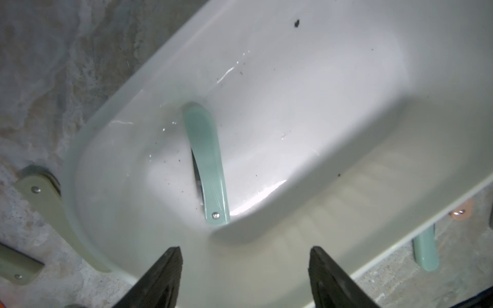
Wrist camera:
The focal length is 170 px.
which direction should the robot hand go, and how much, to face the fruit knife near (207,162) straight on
left by 1.1 inches / up by 1.1 inches
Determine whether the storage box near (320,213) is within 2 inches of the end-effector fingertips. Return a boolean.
false
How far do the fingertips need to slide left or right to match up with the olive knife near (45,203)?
left by 6.5 inches
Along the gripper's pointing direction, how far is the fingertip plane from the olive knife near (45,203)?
approximately 1.9 inches
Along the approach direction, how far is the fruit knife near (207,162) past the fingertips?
approximately 2.0 inches
